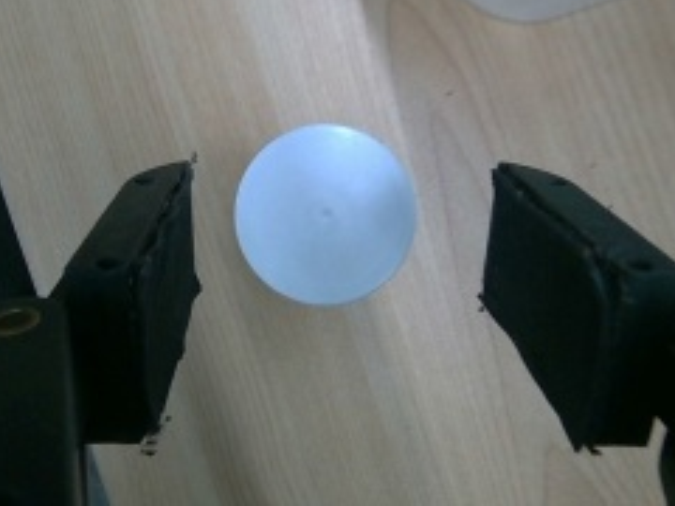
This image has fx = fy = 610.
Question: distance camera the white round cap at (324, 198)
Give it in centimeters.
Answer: 13.5

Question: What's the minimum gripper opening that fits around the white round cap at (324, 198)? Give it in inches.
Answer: 1.5

